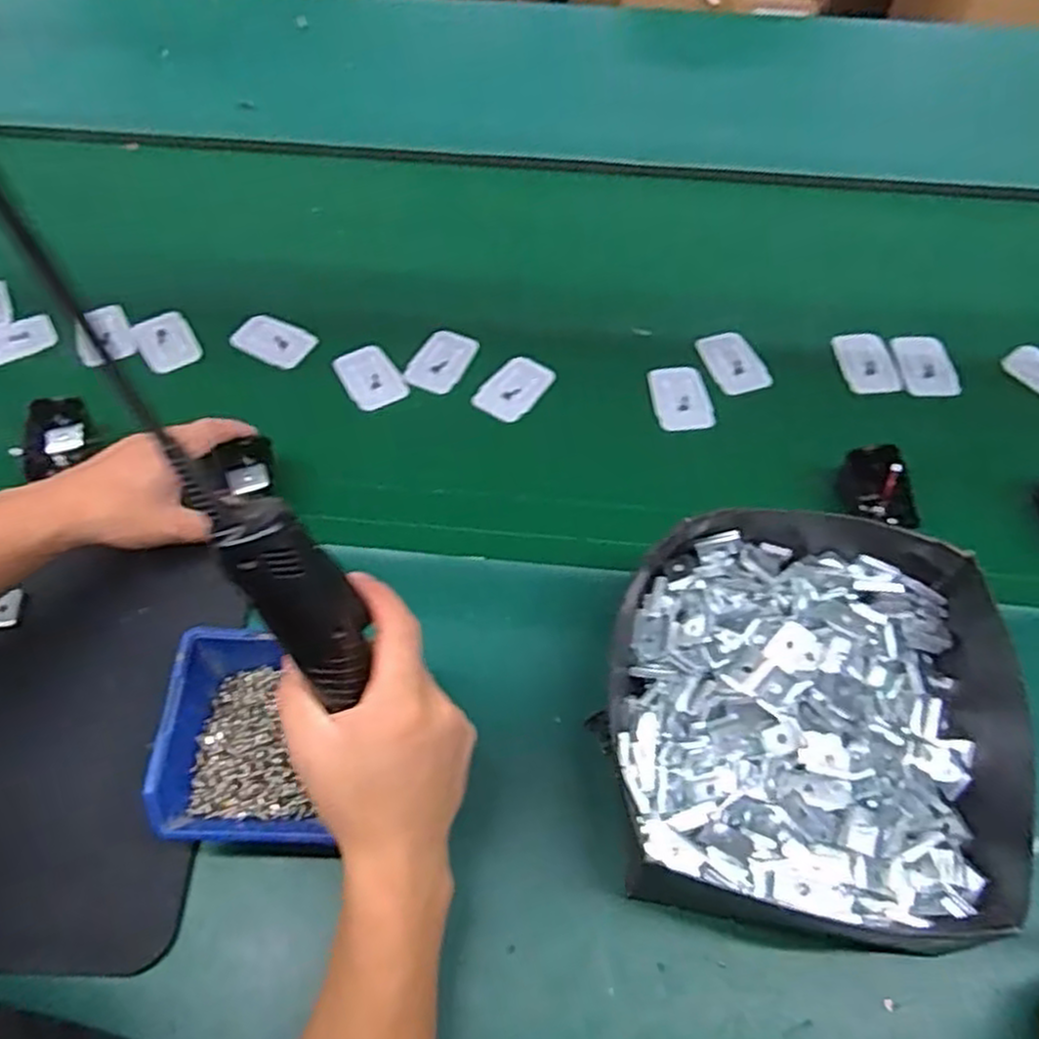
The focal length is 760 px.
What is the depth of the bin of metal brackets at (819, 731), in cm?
46.3
